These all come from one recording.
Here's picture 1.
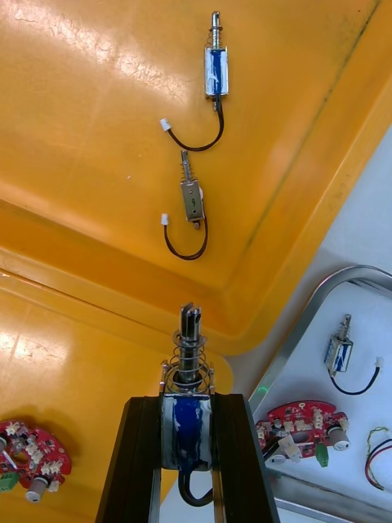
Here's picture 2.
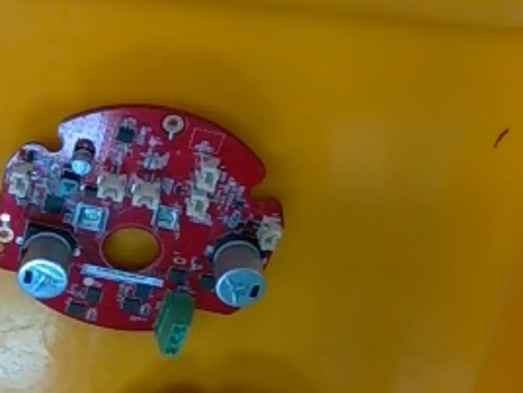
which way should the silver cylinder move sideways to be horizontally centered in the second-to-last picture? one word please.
Right.
